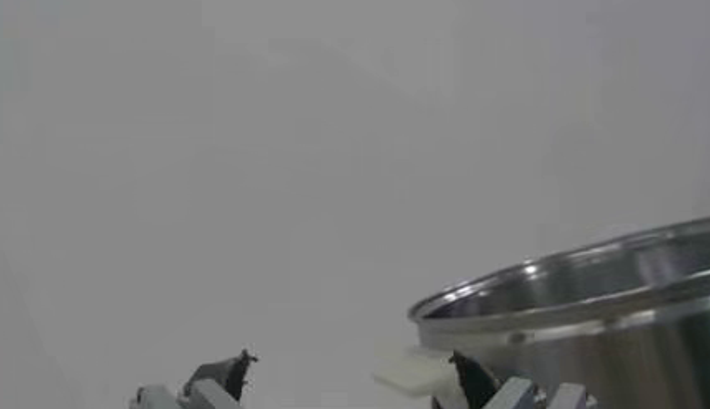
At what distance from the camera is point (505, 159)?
2.557 ft

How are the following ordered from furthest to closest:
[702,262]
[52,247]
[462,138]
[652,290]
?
1. [462,138]
2. [52,247]
3. [702,262]
4. [652,290]

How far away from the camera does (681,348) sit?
0.849 ft

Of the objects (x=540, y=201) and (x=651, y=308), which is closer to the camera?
(x=651, y=308)

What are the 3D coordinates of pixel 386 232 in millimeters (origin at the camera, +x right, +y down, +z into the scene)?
(40, 39, 733)

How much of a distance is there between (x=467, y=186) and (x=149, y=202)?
42.3cm

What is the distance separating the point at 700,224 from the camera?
0.465 metres

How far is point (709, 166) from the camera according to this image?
0.853 meters

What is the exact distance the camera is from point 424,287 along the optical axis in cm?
73.6

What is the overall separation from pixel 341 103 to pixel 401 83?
88mm

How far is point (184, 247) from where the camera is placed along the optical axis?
0.678m

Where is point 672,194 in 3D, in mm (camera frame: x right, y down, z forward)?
(469, -13, 833)

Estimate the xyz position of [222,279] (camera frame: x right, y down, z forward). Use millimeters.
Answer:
(-170, 95, 684)

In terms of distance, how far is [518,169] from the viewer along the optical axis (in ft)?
2.566

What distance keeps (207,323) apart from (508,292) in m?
0.376

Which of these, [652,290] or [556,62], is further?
[556,62]

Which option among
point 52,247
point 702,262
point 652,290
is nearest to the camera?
point 652,290

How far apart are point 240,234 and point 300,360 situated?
18.0 cm

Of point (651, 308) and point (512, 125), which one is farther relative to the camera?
point (512, 125)

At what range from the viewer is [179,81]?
0.693 meters

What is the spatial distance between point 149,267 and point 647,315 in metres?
0.568

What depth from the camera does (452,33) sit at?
780mm

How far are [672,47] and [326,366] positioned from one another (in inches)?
27.62
